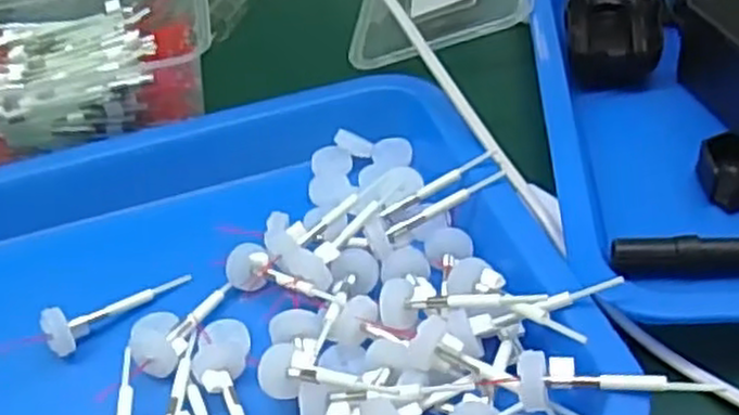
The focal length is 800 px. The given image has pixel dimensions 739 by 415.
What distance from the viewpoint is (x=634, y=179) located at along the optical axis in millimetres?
398

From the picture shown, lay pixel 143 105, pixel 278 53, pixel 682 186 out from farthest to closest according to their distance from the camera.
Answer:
pixel 278 53 > pixel 143 105 > pixel 682 186

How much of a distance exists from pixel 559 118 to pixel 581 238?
3.35 inches

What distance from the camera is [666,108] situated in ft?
1.460

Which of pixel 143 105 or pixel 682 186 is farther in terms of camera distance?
pixel 143 105

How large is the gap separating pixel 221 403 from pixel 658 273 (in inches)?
7.24

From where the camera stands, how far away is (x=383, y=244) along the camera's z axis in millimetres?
351

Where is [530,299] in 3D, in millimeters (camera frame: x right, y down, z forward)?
(60, 35, 295)

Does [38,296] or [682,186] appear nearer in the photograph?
[682,186]

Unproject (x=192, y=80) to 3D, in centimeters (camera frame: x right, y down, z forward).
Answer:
(-9.5, -6.7, 44.4)

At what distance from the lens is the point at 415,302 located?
31.9 centimetres

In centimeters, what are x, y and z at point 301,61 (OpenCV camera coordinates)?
(-4.6, -9.8, 55.8)

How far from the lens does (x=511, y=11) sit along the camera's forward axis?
0.483 meters

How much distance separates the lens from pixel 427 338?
11.41 inches

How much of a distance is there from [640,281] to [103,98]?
0.282m

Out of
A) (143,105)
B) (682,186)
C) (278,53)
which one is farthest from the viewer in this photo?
(278,53)

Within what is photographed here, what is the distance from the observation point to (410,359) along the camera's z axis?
293 millimetres

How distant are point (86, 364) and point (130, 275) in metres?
0.154

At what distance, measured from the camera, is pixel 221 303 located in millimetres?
351

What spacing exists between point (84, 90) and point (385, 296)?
213 mm

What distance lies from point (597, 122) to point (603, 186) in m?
0.056

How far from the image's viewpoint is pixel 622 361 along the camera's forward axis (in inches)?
10.86
